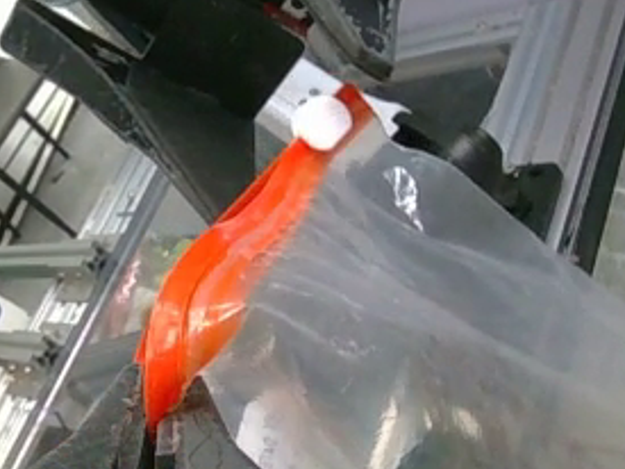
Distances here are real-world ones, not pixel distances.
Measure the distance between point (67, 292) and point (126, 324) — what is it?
0.279 ft

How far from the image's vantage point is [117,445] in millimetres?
108

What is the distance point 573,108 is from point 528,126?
0.118 feet

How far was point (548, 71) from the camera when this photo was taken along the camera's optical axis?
761 millimetres

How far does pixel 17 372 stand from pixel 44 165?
2.087m

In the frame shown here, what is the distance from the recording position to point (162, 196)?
3.304 feet

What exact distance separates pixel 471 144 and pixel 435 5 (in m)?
0.348

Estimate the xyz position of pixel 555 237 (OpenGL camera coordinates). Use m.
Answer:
(0.168, -0.003, -0.653)

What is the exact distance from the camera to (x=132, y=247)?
0.964 m

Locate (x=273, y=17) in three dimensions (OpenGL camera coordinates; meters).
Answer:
(-0.015, 0.078, -0.326)

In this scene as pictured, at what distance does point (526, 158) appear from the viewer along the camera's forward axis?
716 mm

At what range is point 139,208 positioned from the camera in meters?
0.988

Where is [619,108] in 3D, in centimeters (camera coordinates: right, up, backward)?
(22.6, 9.3, -70.1)

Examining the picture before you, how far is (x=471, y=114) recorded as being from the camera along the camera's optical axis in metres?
0.822

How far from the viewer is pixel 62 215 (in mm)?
2675

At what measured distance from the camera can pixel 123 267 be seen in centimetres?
94.3

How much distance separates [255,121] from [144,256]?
2.069 ft
